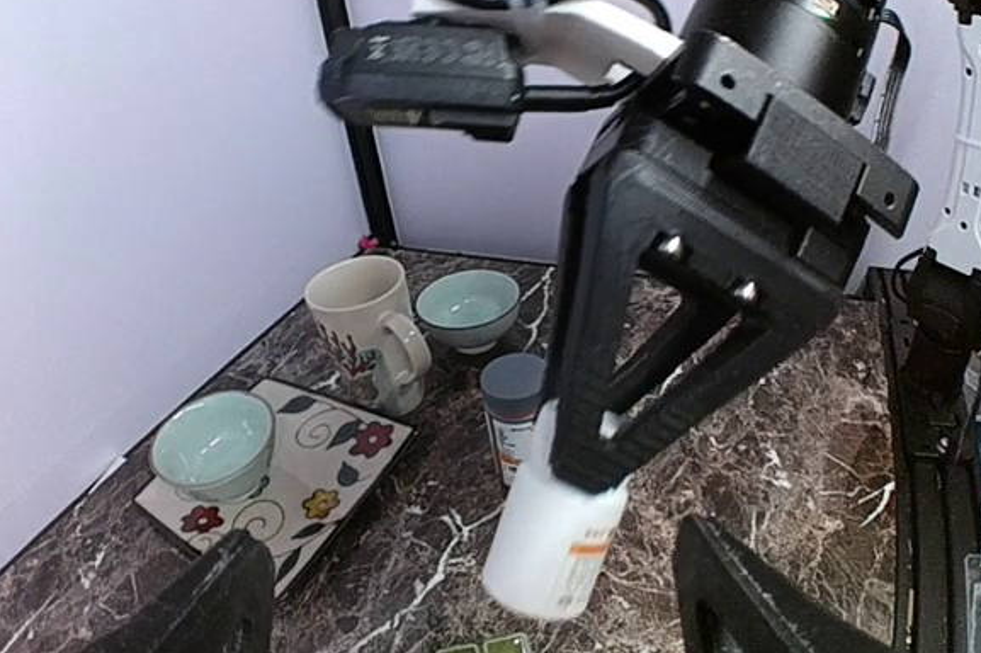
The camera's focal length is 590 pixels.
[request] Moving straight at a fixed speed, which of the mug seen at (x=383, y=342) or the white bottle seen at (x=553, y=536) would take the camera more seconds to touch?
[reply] the mug
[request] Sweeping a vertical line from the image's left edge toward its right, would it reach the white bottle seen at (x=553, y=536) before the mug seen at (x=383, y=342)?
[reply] no
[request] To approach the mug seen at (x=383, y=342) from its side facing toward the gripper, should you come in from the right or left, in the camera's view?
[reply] right
